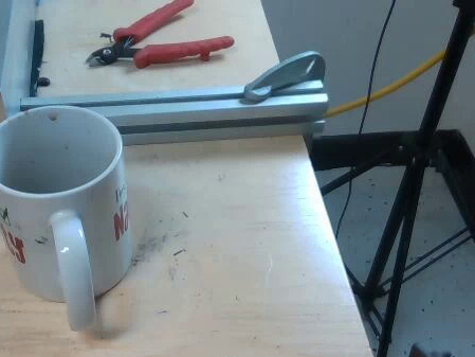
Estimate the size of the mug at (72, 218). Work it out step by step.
True span ≈ 12.4 cm
Edges: (36, 109), (98, 296)
Span in the image = √((98 - 36)² + (296 - 109)²) = 197 px
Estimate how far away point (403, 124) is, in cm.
160.5
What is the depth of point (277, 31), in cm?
141.1
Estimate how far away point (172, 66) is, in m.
0.608
